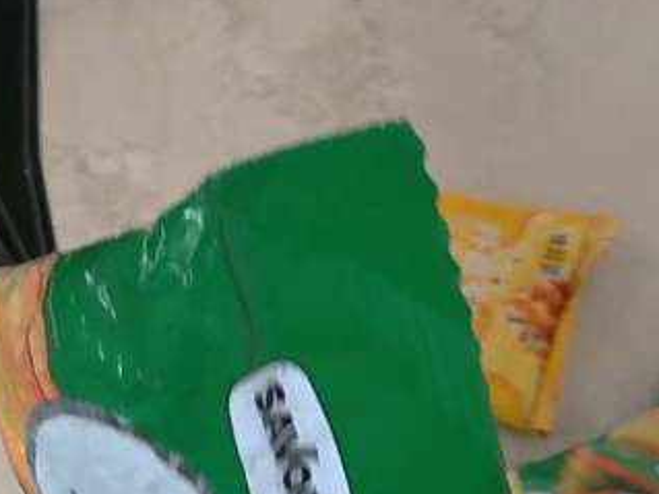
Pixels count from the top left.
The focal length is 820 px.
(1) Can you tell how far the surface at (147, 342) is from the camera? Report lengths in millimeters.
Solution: 80 mm
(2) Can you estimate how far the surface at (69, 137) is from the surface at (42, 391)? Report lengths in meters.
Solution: 0.471 m
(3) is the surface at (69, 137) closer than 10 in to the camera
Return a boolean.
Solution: false
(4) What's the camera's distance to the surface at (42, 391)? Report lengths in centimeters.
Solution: 8.8 cm
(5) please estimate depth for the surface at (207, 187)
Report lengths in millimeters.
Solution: 74 mm
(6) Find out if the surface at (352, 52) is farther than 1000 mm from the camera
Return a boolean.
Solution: false
